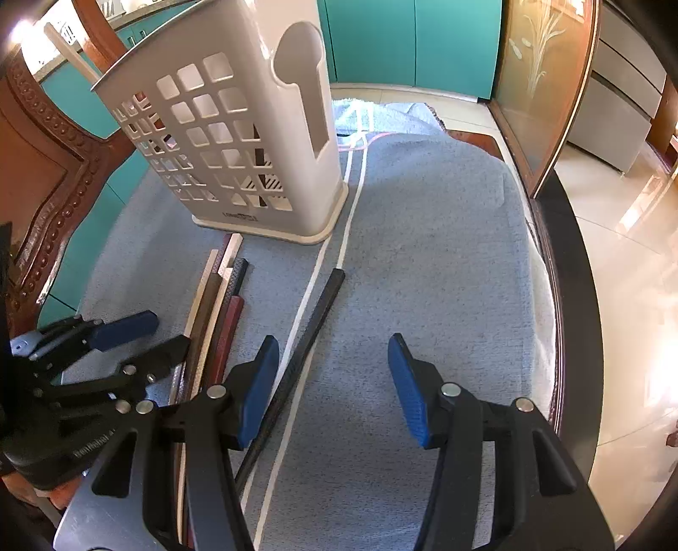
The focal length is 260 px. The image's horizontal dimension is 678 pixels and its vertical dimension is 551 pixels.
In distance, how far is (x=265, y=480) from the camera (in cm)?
11.8

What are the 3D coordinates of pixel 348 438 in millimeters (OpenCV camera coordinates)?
(8, 91, 127)

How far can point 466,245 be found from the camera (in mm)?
163

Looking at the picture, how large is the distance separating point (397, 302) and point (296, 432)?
10.1 centimetres

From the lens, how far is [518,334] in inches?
5.21

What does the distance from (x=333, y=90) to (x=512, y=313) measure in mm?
1488

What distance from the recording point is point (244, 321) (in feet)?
0.553

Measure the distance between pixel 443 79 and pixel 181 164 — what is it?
1.441m

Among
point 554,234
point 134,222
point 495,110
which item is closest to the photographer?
point 134,222

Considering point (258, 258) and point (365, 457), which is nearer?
point (365, 457)

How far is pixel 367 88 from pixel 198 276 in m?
1.445

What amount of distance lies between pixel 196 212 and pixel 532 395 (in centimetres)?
29.2

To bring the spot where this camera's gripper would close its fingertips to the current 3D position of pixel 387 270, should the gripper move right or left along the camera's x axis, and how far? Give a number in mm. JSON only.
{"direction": "right", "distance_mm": 34}

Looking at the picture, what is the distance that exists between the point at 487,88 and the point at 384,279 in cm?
148.3

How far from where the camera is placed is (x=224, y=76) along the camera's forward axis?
0.262 feet

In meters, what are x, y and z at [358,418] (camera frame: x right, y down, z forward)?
(0.013, 0.080, 0.132)

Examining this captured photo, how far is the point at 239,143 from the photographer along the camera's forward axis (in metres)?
0.117

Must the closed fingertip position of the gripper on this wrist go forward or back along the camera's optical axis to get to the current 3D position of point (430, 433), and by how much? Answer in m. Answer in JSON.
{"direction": "back", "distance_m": 0.066}

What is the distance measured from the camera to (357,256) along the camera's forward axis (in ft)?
0.584

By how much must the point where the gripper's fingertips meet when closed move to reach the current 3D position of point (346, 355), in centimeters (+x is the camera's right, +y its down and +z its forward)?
(0.6, 1.0, 2.0)

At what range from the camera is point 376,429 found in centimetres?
12.7

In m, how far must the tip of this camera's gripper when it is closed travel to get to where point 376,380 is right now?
0.035

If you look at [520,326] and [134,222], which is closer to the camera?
[520,326]

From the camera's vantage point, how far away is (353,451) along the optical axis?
0.123 meters

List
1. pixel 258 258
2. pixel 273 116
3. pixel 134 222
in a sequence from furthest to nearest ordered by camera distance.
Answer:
pixel 134 222 > pixel 258 258 > pixel 273 116

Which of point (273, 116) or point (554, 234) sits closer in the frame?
point (273, 116)

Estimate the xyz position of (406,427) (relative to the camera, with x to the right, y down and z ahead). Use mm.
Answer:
(40, 85, 126)
